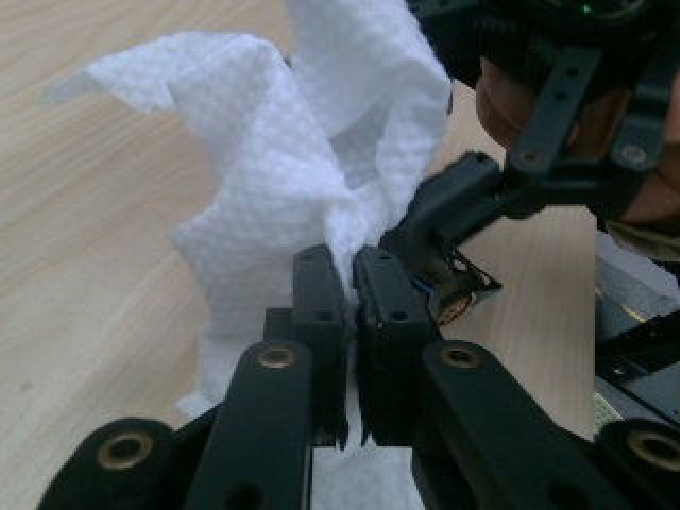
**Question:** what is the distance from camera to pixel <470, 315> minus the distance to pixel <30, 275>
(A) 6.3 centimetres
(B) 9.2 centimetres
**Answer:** (B)

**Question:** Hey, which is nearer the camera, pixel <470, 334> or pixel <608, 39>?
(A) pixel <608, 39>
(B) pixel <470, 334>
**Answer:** (A)

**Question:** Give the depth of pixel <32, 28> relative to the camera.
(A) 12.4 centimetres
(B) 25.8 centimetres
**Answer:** (B)

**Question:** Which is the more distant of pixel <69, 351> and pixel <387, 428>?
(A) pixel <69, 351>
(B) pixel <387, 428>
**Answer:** (A)

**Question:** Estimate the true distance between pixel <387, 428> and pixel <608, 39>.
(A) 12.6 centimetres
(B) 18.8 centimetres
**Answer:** (A)

